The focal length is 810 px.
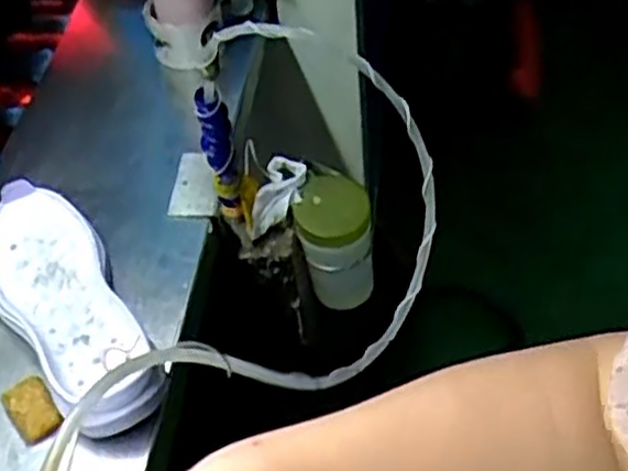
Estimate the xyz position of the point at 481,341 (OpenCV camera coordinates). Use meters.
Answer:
(0.319, 0.203, 1.536)

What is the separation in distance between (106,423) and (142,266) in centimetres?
16.4

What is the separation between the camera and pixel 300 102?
110.9 cm

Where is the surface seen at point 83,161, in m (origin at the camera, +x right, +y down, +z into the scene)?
(-0.223, -0.072, 0.788)

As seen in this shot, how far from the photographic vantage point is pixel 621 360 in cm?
33.8

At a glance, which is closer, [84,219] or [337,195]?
[84,219]

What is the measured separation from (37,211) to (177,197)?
0.13 metres

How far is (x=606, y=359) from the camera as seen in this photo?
14.48 inches

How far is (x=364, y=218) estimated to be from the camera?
800 millimetres

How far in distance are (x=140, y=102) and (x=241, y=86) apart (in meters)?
0.11

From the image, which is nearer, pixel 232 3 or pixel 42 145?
pixel 42 145

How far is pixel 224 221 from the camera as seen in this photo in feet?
2.50

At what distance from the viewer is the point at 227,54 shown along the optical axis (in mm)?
846

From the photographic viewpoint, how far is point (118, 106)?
34.36 inches

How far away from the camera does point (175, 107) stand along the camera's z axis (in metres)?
0.89

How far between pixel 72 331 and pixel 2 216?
0.15 metres

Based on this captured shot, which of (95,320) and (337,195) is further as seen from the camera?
(337,195)

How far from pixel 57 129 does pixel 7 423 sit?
1.125 feet

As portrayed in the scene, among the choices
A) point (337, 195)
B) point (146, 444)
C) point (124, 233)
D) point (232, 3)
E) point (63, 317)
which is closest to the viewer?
point (146, 444)

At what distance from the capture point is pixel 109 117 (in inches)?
33.60

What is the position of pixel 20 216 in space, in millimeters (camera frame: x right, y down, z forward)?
(-262, -17, 729)

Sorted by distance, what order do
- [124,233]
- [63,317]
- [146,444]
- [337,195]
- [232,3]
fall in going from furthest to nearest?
[232,3]
[337,195]
[124,233]
[63,317]
[146,444]

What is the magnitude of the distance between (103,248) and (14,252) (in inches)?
2.93
